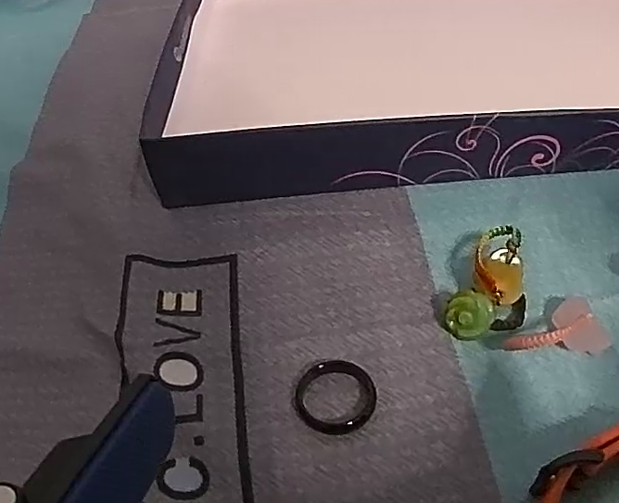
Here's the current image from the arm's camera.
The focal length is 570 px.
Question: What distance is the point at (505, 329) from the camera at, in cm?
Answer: Approx. 16.4 centimetres

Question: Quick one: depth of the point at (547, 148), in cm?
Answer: Approx. 19.6 centimetres

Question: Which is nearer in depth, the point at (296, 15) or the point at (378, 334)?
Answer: The point at (378, 334)

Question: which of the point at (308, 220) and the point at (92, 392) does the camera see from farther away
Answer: The point at (308, 220)

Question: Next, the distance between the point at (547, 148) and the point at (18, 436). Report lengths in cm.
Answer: Approx. 20.6 centimetres

